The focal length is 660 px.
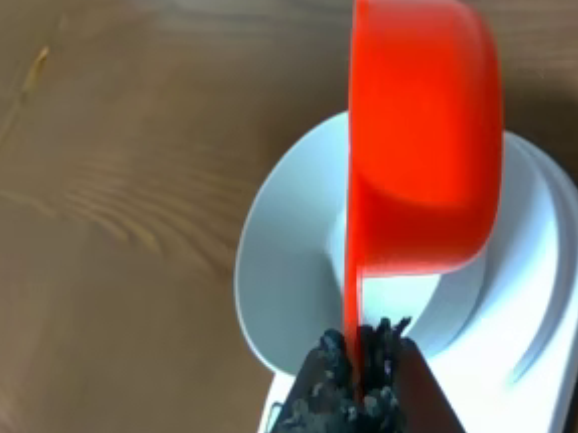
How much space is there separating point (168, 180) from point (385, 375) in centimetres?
50.0

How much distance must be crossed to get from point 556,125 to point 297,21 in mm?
265

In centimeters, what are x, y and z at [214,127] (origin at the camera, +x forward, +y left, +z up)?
(54.9, 6.1, 7.5)

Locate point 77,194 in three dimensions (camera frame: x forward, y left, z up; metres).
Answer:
(0.697, 0.217, 0.024)

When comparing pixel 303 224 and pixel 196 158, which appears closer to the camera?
pixel 303 224

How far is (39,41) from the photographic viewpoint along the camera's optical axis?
3.150ft

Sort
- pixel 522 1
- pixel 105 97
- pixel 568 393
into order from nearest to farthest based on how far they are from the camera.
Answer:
pixel 568 393 < pixel 522 1 < pixel 105 97

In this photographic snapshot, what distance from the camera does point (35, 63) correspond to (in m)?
0.96

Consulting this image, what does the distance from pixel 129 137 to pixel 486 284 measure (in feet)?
1.55

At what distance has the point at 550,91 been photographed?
321mm

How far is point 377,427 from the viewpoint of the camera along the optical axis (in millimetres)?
75

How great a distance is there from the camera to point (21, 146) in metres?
0.89

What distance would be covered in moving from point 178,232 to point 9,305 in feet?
0.94

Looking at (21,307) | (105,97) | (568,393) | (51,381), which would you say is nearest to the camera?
(568,393)

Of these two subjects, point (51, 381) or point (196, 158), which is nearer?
point (196, 158)

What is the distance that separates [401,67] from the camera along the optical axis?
10.0cm

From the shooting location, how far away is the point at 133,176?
2.030 ft

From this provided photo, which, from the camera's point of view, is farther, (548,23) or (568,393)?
(548,23)

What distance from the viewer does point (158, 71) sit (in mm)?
670

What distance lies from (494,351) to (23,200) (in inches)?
26.66

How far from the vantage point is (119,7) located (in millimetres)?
824

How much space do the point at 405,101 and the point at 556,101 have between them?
251mm

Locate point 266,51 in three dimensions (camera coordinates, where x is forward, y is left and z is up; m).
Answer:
(0.534, 0.018, 0.136)
